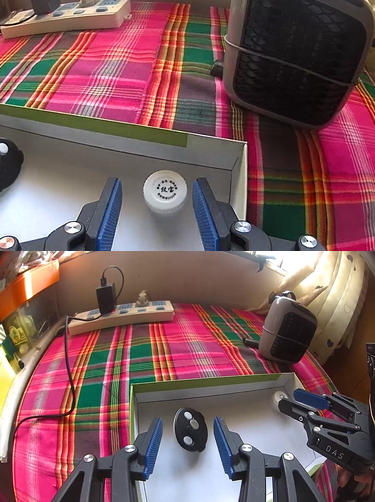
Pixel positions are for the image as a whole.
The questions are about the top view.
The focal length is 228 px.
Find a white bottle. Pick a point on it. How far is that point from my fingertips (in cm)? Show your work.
Where the fingertips would meet: pixel (156, 189), depth: about 12.9 cm
White bottle: pixel (165, 191), depth: about 13.2 cm
Ahead = object depth - fingertip depth = 13.2 - 12.9 = 0.3 cm
Right of the fingertips: about 0.5 cm
Down from the fingertips: about 0.2 cm
Total distance = sqrt(ahead^2 + right^2 + down^2) = sqrt(0.3^2 + 0.5^2 + 0.2^2) = 0.6 cm
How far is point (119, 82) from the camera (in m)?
0.23
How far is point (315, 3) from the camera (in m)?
0.10
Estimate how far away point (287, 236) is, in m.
0.12
